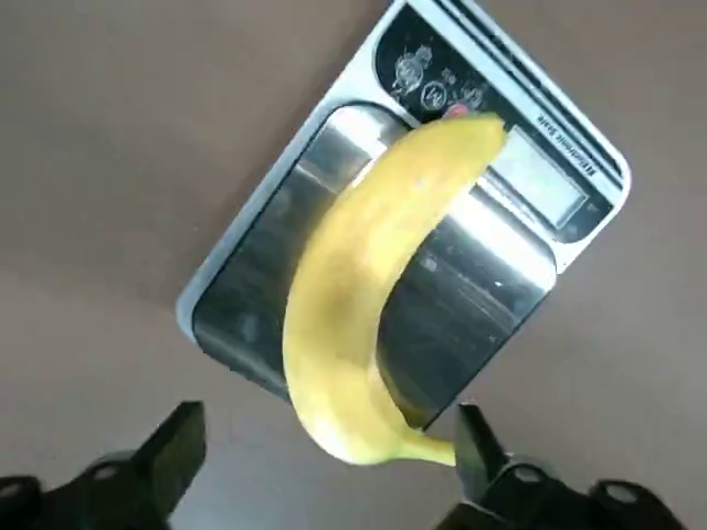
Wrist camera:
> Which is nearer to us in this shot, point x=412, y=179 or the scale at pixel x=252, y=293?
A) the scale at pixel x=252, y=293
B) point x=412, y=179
B
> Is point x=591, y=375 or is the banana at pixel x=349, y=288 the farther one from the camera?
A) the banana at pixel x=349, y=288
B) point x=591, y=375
B
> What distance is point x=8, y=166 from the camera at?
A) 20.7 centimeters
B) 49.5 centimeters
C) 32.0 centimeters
A
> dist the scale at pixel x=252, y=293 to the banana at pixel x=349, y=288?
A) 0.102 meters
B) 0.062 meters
B
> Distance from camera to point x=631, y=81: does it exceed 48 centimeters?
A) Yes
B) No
B
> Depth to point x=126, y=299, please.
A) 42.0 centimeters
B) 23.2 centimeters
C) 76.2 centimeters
B
